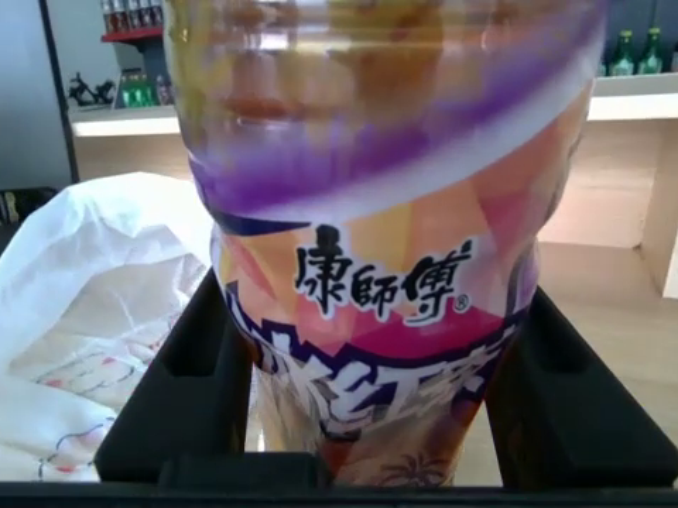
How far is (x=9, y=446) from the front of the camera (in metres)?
0.33

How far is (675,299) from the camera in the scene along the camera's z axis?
1.356ft

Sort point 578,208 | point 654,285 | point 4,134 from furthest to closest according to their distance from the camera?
point 4,134 → point 578,208 → point 654,285

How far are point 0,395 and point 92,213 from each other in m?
0.20

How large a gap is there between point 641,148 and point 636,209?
0.07 meters

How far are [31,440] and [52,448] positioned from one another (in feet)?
0.07

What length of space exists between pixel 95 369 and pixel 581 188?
1.747 ft

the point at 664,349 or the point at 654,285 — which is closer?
the point at 664,349

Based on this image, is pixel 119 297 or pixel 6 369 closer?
pixel 6 369

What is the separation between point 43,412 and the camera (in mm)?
361

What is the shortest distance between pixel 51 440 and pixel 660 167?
597 millimetres

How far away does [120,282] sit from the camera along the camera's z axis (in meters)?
0.52

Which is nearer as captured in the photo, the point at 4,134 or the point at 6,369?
the point at 6,369

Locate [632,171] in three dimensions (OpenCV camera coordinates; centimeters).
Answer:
(30.6, -8.7, 49.0)

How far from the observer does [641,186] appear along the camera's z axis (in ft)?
1.62

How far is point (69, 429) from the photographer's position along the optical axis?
341 millimetres

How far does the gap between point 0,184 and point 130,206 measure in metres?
0.34

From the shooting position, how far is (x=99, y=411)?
357mm

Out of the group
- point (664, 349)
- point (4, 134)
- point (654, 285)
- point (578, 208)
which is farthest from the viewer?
point (4, 134)

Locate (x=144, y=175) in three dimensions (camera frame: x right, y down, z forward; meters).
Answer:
(-0.201, -0.081, 0.470)

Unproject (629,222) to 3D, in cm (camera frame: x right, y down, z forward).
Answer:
(31.6, -3.5, 51.2)

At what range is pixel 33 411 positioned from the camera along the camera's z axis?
363 millimetres

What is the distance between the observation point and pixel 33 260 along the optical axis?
1.464ft
